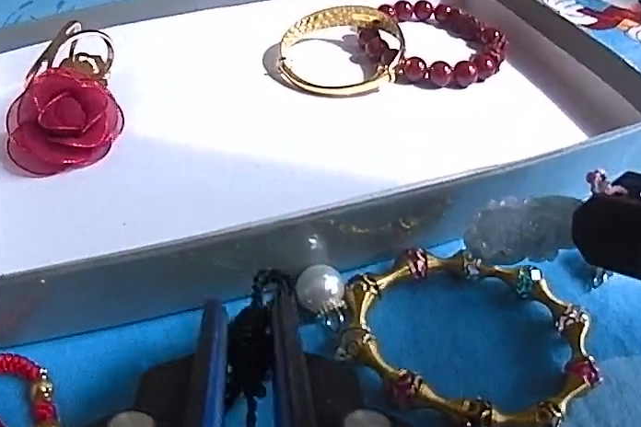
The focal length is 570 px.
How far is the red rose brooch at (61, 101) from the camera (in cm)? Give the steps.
Actual size ≈ 4.2 cm
Opposite edges: (26, 82), (120, 133)
Size in the image = √((120 − 26)² + (133 − 82)²) = 107 px
Distance from the camera = focal length × actual size ÷ size in the image = 570 × 4.2 ÷ 107 = 22.4 cm
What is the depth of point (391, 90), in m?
0.245
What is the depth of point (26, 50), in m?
0.267
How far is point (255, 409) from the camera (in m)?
0.129
